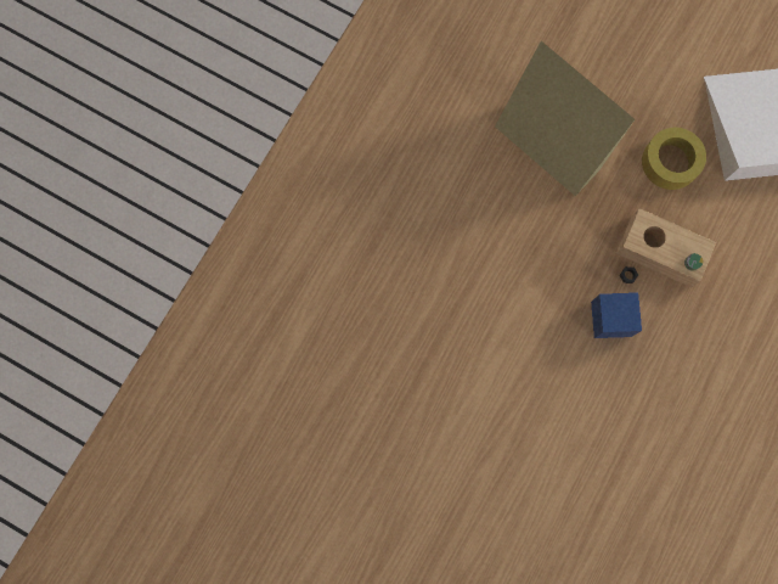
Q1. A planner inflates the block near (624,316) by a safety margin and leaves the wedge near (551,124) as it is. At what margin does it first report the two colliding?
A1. 9.4 centimetres

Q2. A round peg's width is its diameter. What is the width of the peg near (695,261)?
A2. 1.3 centimetres

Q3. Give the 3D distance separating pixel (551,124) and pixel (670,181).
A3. 11.7 centimetres

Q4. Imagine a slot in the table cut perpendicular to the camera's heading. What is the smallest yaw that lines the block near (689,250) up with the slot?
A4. 25 deg

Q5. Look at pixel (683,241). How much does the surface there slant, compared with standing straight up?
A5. 90 deg

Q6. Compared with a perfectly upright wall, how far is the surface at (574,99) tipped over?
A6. 16 deg

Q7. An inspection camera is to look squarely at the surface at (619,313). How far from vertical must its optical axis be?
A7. 0 deg

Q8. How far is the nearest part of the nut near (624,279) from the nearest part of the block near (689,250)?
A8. 0.7 centimetres

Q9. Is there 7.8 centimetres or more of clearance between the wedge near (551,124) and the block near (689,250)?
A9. no

